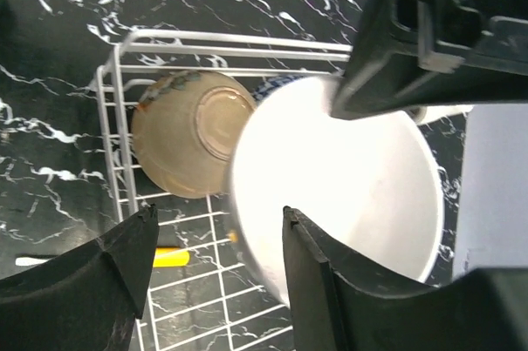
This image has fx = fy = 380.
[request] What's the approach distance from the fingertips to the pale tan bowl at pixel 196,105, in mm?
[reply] roughly 136 mm
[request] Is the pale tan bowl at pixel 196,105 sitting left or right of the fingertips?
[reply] left
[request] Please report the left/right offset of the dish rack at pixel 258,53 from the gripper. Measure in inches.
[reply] 1.1 in right
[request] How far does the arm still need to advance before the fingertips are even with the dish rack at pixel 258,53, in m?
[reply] roughly 0.204 m
